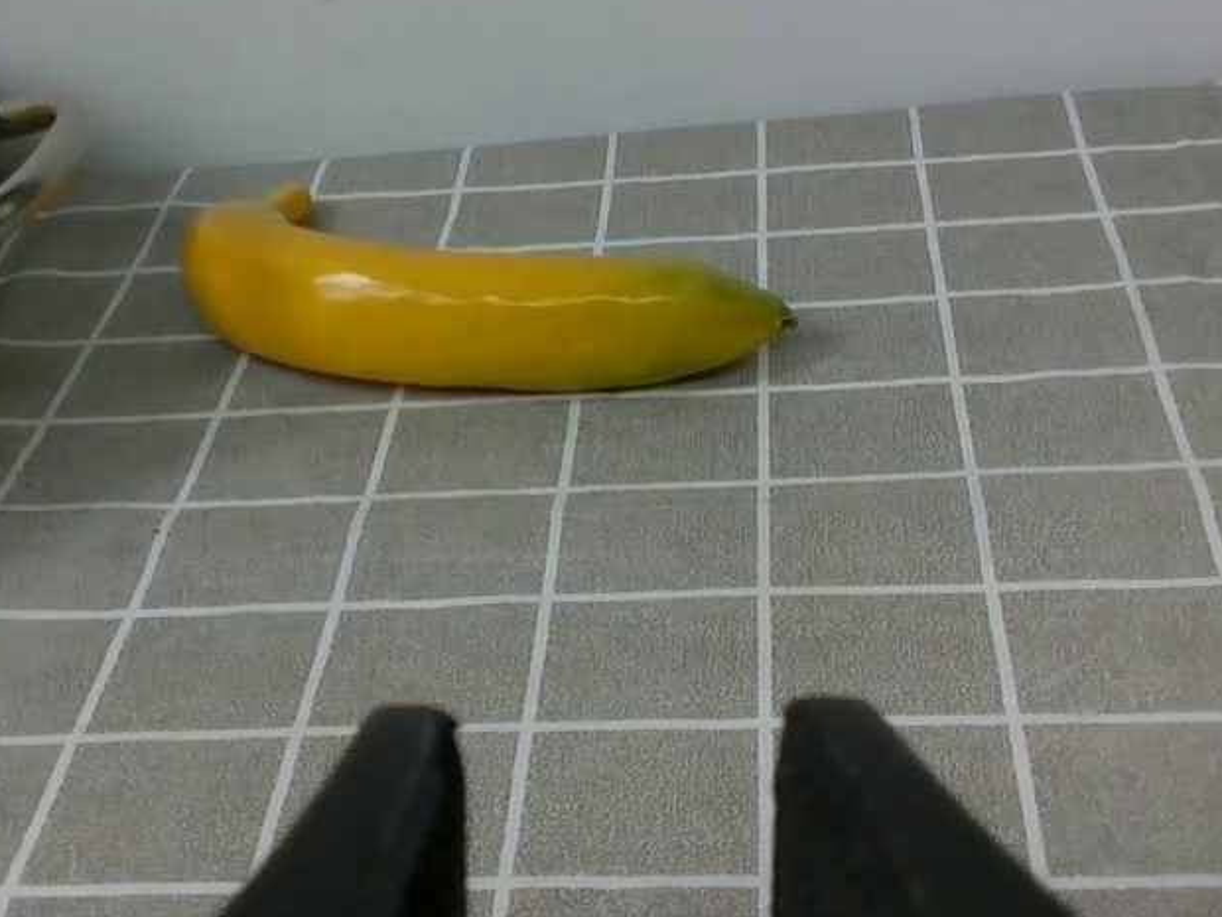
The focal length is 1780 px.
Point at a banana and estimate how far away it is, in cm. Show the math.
Position in the image: (361, 310)
Opposite edges: (184, 257), (734, 361)
Size in pixels = √((734 − 184)² + (361 − 257)²) = 560 px
Actual size ≈ 16.3 cm
Depth = focal length × actual size ÷ size in pixels = 1780 × 16.3 ÷ 560 = 51.8 cm
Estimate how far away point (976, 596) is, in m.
0.388
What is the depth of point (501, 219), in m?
0.568
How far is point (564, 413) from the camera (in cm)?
46.8
